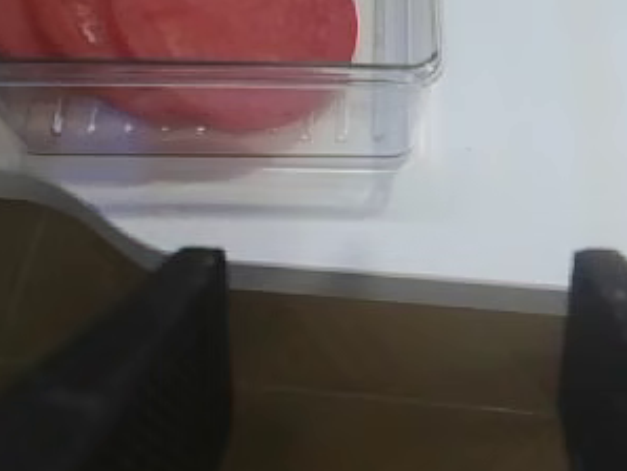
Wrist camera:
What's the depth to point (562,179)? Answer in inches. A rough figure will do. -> 12 in
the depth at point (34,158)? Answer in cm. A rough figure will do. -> 32 cm
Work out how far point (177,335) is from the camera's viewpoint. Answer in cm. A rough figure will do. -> 10 cm
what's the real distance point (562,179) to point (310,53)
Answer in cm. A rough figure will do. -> 9 cm
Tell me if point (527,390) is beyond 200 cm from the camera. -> no
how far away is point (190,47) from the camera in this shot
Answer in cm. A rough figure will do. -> 30 cm
